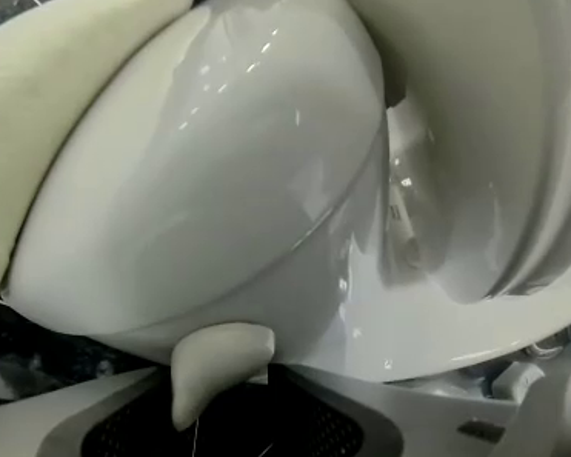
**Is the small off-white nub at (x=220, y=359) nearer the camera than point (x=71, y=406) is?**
No

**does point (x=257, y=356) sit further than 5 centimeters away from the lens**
Yes

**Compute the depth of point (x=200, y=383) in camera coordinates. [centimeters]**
8.2 centimeters

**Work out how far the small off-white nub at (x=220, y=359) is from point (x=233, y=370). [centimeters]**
0.8 centimeters

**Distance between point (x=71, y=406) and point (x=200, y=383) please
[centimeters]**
5.3 centimeters

